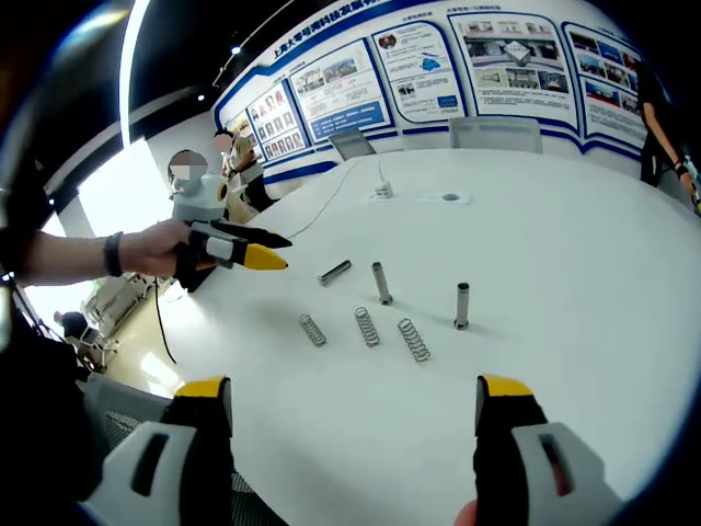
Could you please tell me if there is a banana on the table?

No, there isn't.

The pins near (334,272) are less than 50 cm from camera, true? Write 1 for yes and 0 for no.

1

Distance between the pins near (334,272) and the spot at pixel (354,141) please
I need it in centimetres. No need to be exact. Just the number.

201

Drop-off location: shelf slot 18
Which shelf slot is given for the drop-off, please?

The drop-off is shelf slot 18.

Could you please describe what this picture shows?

A wide-angle view from a gripper shows a white table with three metal springs and three metal pins on it, another hand-held gripper reaching in from the left, and display boards on the wall behind.

